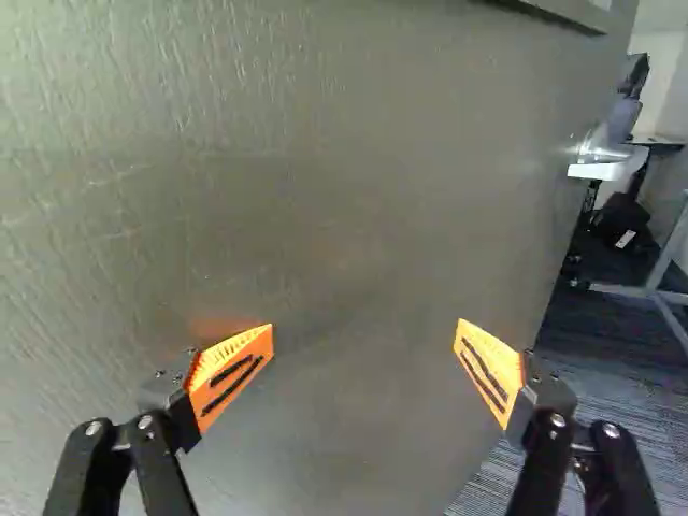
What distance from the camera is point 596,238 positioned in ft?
7.028

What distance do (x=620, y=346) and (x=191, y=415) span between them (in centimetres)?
176.7

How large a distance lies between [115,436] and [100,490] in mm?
22

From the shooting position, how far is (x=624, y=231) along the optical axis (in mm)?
1897

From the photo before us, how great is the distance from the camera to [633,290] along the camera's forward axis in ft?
4.718

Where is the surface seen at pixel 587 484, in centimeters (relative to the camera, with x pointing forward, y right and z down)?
(9.5, 9.1, 8.3)

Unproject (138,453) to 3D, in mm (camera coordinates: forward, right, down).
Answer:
(87, -74, 64)

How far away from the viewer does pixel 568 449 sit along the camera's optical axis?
9.1cm

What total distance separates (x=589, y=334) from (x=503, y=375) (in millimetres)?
1646

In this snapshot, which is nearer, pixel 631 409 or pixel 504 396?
pixel 504 396

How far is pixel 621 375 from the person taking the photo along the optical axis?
3.529 feet

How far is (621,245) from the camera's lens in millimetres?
1909

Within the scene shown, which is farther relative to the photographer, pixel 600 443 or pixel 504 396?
pixel 504 396

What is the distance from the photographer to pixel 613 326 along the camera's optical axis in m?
1.312

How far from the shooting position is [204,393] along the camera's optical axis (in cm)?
12.3

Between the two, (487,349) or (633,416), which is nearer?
(487,349)

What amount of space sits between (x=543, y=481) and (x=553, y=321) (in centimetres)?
167.5
